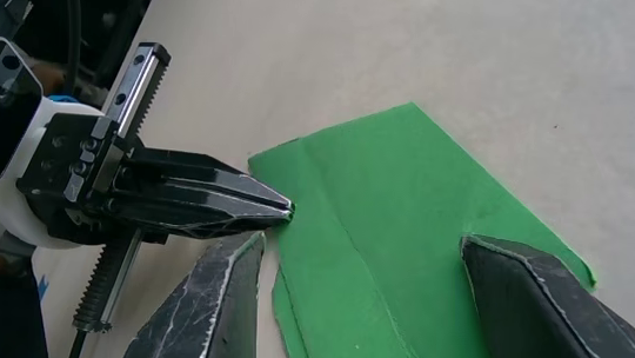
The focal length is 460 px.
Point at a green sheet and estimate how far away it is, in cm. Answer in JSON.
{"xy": [375, 312], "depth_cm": 11.9}
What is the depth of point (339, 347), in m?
0.122
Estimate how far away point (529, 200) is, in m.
0.111
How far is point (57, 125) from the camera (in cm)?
16.7
